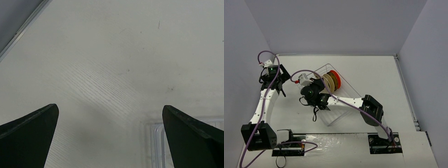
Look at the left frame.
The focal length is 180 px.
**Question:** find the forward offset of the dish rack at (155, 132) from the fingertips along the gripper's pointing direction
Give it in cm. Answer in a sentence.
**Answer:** The remaining forward travel before the fingers are even with the dish rack at (155, 132) is 6.7 cm.

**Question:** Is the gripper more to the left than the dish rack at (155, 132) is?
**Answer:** yes

